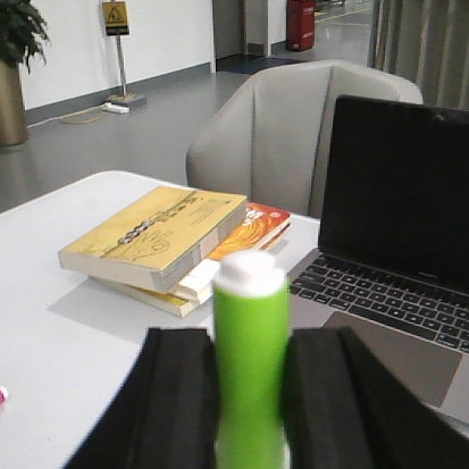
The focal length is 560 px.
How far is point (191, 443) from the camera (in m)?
0.081
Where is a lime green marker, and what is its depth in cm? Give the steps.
Pixel: (250, 286)
Edge pixels: (219, 378), (281, 378)
Size in the image = 281 - 219 = 62 px
Physical size ≈ 1.2 cm
Distance from the camera = focal length * physical size / size in the image = 560 * 1.2 / 62 = 10.8 cm
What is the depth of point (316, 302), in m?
0.638
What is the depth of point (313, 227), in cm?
82.8
